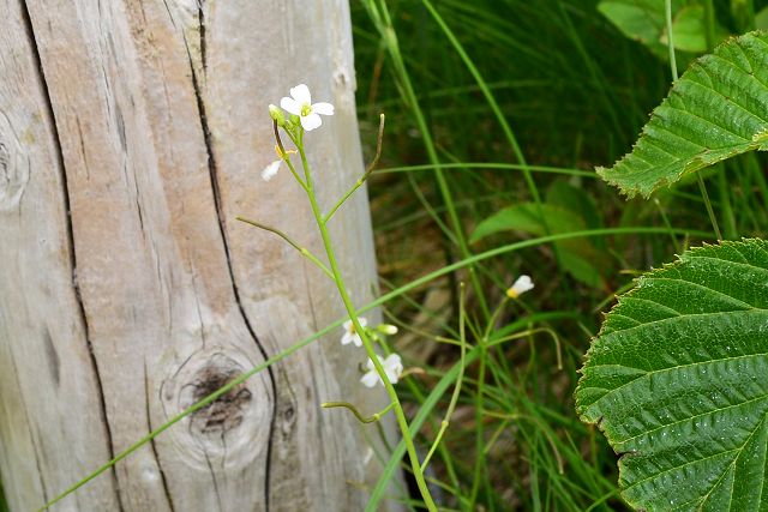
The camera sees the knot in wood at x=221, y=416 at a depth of 35.5 cm.
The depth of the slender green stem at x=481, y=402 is 37.6 cm.
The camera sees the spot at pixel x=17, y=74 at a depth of 32.0 cm.
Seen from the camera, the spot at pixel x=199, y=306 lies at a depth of 34.5 cm.
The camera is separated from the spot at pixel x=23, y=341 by 35.0 cm.
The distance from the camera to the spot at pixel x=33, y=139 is 32.5 cm.
